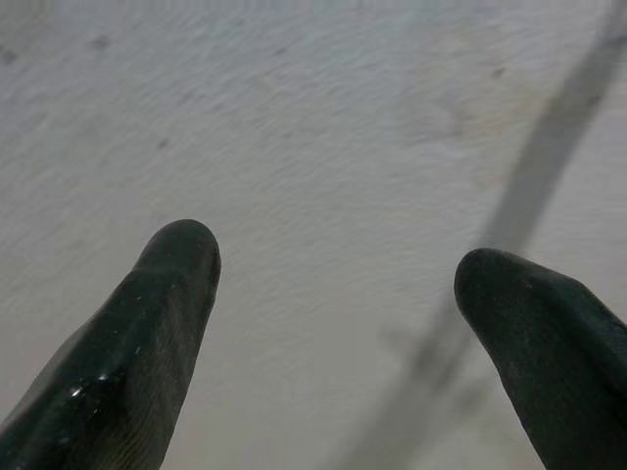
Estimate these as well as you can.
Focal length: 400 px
1. Could you estimate how far the spot at pixel (479, 299) is from the camera? I need it in millimetres.
94 mm or so.
2. How far back from the lens is the spot at pixel (196, 157)? I need it in millimetres.
I'd estimate 125 mm.
3. Is the distance from the camera to the spot at pixel (69, 59) greater than the distance to the spot at pixel (516, 101)? Write 1 for yes and 0 for no.
0
4. Is it the spot at pixel (159, 56) or the spot at pixel (146, 324) that's farther from the camera?
The spot at pixel (159, 56) is further away.
5. What's the distance from my viewpoint to the spot at pixel (57, 310)? I need it in millimetres.
136 mm, roughly.
6. Judging from the image, how far is the spot at pixel (146, 324) from the spot at pixel (516, 101)? I need it in millimetres.
approx 156 mm
7. Give me the direct distance from the spot at pixel (479, 299) to the spot at pixel (196, 157). I need it in millimetres.
It comes to 92 mm.
